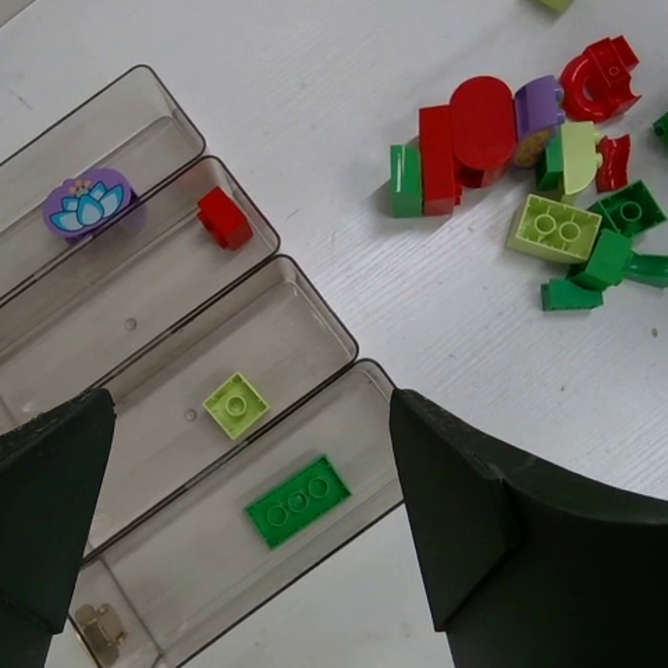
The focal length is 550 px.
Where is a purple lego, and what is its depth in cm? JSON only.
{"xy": [537, 100], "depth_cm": 32.2}
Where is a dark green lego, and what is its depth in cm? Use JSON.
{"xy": [315, 490], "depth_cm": 35.2}
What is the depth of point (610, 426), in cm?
34.9
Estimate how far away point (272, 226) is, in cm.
38.8
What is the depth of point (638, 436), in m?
0.35
